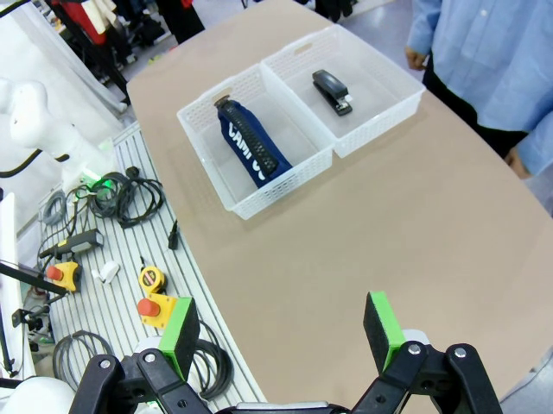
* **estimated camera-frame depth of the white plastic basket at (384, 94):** 61.2 cm.
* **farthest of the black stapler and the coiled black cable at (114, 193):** The coiled black cable.
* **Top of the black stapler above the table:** 5.0 cm.
